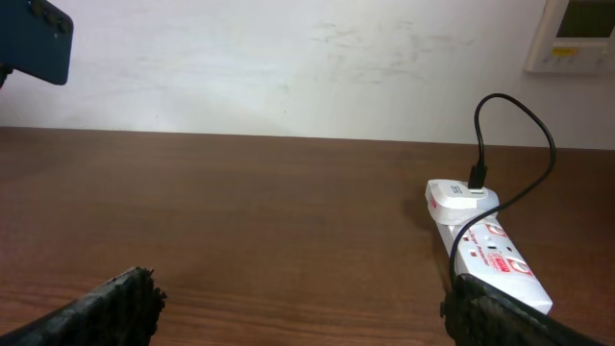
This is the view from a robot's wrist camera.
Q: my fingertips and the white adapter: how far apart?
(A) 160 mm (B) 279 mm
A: B
